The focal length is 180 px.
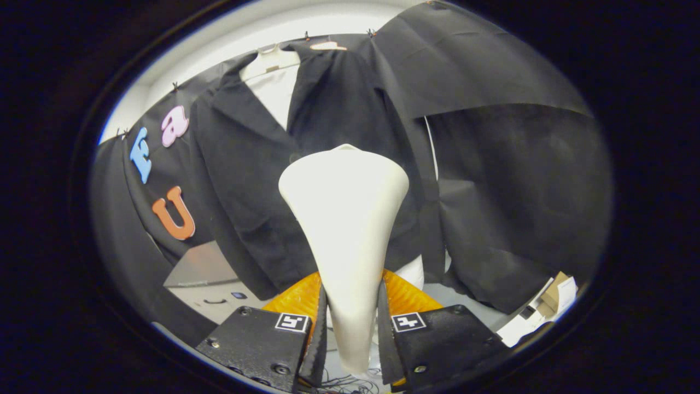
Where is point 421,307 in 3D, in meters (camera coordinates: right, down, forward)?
(0.037, 0.069, 0.074)

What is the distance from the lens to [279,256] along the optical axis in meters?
0.294

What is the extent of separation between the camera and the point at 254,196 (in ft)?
0.851

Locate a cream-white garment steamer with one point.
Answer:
(346, 218)

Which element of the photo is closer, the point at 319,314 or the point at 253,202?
the point at 319,314

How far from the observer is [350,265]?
103mm

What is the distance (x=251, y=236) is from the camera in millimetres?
274

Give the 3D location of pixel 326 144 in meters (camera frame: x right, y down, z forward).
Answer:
(-0.047, -0.105, 0.278)

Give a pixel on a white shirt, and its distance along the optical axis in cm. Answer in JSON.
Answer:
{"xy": [276, 88], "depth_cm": 22.2}

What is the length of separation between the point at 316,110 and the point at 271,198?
0.613 ft

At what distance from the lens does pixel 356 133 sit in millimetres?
290

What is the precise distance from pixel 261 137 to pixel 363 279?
275 mm

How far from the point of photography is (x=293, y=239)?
11.51 inches

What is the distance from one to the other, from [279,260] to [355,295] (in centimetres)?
25.7

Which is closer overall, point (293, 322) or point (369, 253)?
point (293, 322)

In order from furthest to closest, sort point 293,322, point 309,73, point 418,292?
point 309,73 > point 418,292 > point 293,322

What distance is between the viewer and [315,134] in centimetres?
26.8

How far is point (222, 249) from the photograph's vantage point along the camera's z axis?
26.0 cm

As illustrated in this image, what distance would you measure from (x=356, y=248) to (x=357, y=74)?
360 millimetres

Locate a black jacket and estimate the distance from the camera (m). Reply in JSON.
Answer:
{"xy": [257, 181], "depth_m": 0.257}
